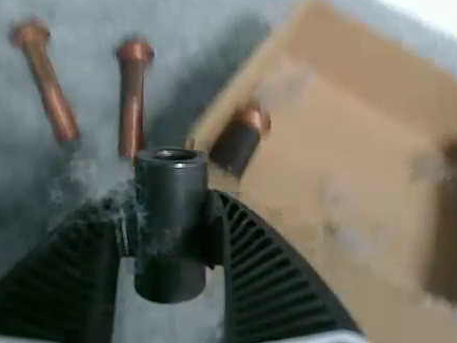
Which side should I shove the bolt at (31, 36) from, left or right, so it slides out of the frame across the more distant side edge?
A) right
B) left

B

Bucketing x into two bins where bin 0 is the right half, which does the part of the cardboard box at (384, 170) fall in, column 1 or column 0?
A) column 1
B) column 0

B

